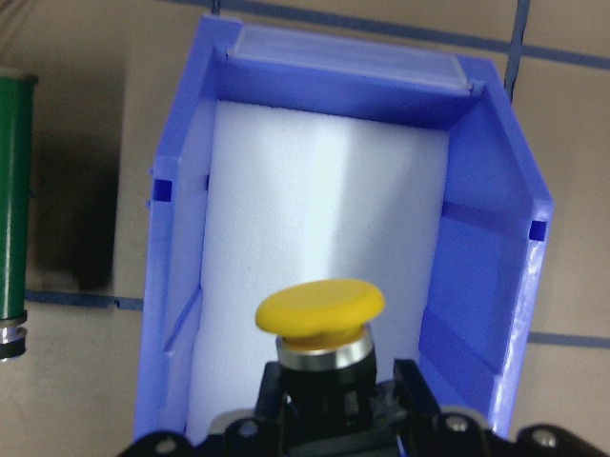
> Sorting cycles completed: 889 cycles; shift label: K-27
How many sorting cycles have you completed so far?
889 cycles
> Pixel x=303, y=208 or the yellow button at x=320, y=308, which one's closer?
The yellow button at x=320, y=308
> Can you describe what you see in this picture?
A yellow mushroom-shaped knob with a silver collar is at the gripper, seen from above against an open blue bin with a white bottom.
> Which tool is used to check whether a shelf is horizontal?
A spirit level
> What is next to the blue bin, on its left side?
A green cylinder with a metallic and black end is to the left of the blue bin.
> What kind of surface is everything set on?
It is a beige or tan tiled surface with dark grout lines.
